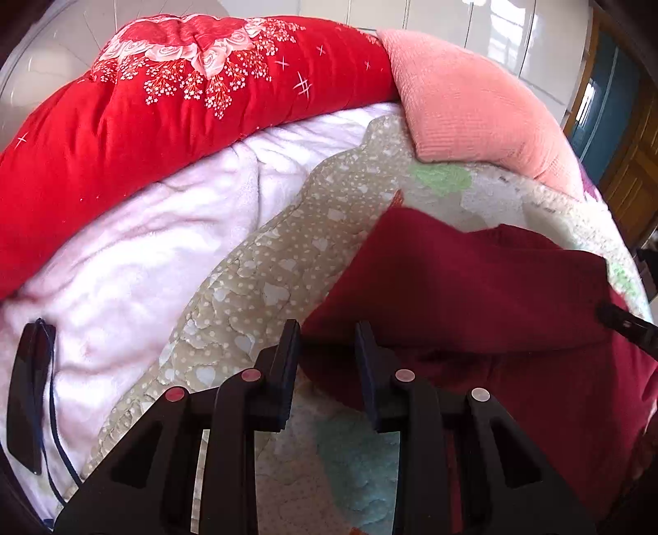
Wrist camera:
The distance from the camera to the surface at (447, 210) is 0.241 m.
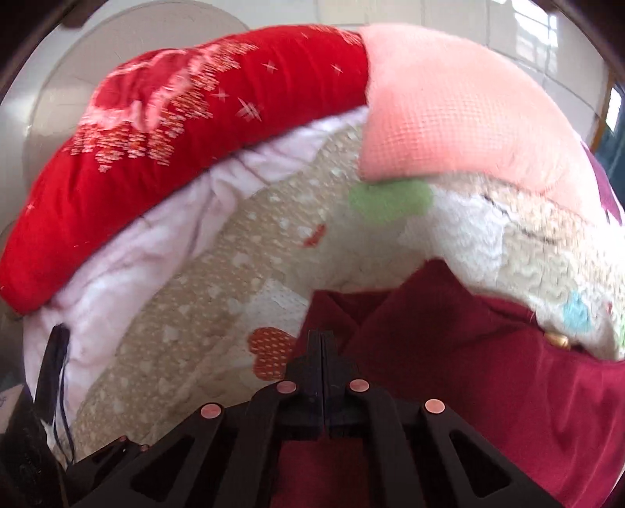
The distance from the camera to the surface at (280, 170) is 0.280 m.
